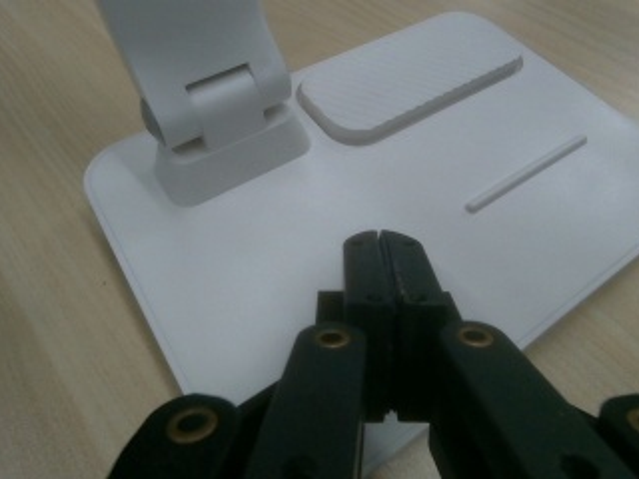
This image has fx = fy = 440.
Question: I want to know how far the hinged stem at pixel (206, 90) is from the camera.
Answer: 4.4 in

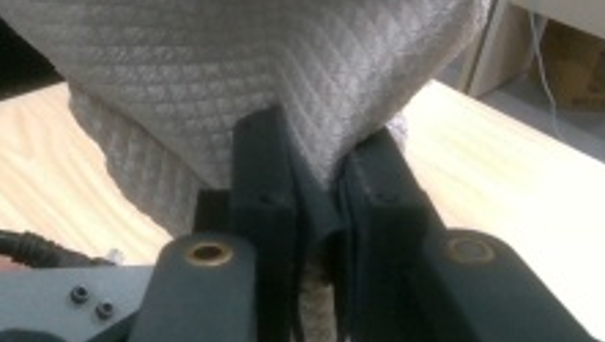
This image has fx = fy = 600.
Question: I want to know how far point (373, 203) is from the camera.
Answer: 3.0 in

